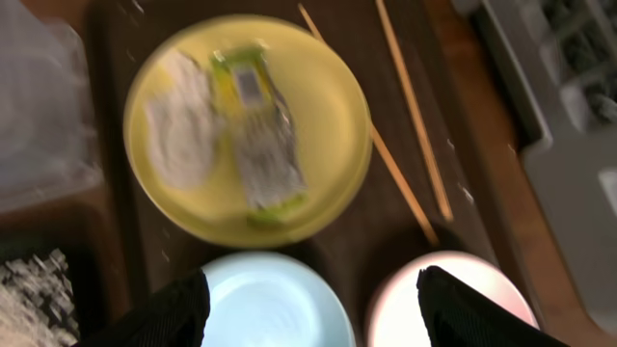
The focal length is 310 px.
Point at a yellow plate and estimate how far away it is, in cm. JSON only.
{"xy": [315, 82], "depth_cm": 27.1}
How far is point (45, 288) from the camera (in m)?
0.205
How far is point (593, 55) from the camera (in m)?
0.219
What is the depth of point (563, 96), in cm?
24.3
